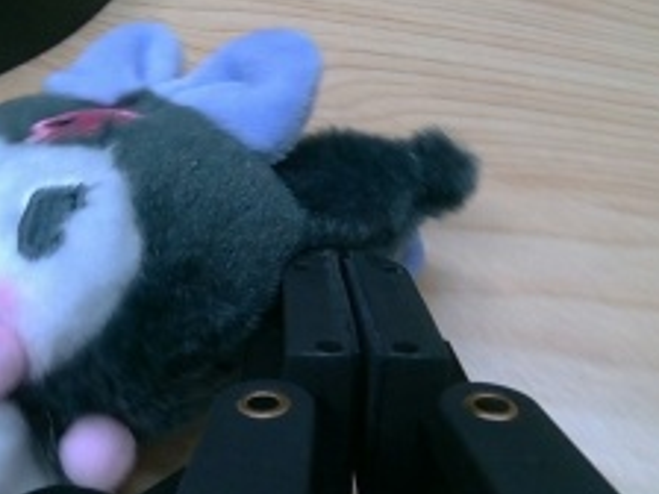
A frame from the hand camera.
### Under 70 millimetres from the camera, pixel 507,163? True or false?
false

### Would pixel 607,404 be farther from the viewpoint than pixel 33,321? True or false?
true

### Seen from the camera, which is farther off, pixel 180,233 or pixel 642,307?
pixel 642,307

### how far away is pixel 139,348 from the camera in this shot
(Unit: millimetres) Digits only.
91

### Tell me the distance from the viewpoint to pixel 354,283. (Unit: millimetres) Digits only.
90

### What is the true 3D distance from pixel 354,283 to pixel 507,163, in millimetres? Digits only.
82

